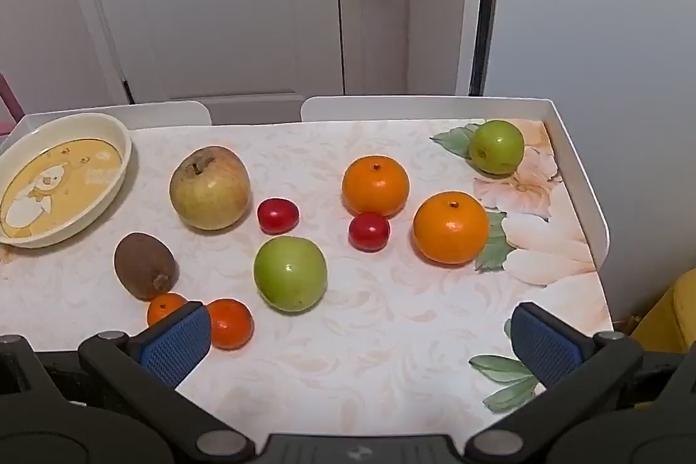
Is the large yellowish apple at pixel (209, 187) narrow enough for gripper fingers that max out at 15 cm?
A) No
B) Yes
Answer: B
Compared with the green apple at pixel (289, 266), is the brown kiwi on the right or the left in the picture?
A) right
B) left
Answer: B
Quick one: the green apple at pixel (289, 266) wider than 11 cm?
A) Yes
B) No
Answer: B
Compared with the green apple at pixel (289, 266), is the large yellowish apple at pixel (209, 187) down or up in the picture?
A) up
B) down
Answer: A
In the picture, does the path from the brown kiwi to the large yellowish apple at pixel (209, 187) go down or up?
A) up
B) down
Answer: A
